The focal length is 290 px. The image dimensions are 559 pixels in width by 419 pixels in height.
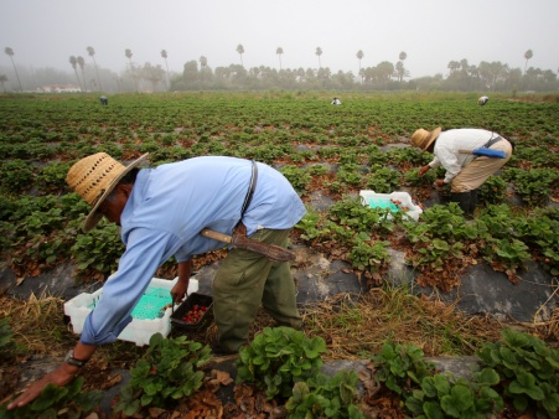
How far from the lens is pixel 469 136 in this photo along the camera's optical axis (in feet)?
16.3

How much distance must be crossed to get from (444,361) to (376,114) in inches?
724

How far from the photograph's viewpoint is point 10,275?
14.0 ft

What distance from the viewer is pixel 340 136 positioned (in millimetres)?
11898

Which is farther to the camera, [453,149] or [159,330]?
[453,149]

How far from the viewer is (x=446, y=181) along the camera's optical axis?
5294mm

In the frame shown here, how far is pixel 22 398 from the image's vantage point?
5.75 ft

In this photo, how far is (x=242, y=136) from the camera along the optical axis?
11708 millimetres

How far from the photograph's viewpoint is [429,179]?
6.26m

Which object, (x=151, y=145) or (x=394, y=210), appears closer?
(x=394, y=210)

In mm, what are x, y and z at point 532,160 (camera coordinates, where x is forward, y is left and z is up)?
(7939, -7379, 1431)

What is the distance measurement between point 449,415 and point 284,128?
1431cm

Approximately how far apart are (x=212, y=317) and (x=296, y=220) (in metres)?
1.70

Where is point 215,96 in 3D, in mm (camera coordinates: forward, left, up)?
(41750, 8865, 15951)

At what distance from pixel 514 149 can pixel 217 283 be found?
437 inches

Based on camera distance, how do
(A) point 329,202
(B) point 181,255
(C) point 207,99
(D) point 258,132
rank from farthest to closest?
(C) point 207,99 > (D) point 258,132 > (A) point 329,202 > (B) point 181,255

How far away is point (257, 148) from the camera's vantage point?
9251 mm

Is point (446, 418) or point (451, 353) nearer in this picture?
point (446, 418)

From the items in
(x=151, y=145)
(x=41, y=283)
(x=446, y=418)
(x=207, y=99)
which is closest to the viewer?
(x=446, y=418)

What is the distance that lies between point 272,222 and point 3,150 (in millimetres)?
12030

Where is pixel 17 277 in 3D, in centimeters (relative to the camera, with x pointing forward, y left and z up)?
(425, 352, -92)

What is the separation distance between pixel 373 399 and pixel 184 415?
129 centimetres

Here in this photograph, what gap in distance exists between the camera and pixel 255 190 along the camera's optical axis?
238cm
